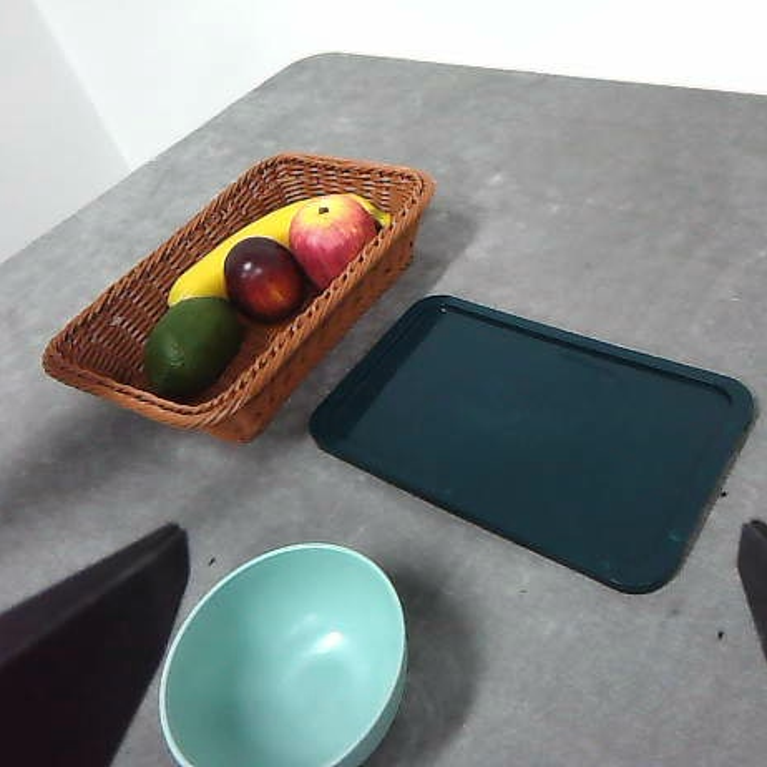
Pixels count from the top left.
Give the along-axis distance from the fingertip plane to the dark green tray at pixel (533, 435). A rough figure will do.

34 centimeters

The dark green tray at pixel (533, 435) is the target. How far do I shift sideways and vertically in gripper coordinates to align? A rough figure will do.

right: 5 centimeters, then down: 15 centimeters

